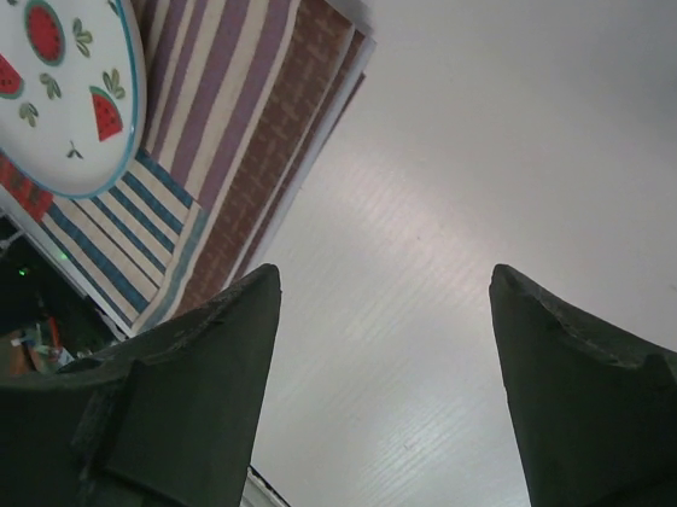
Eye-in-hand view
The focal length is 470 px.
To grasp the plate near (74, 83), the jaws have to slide left.
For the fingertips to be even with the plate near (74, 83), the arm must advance 18.4 centimeters.
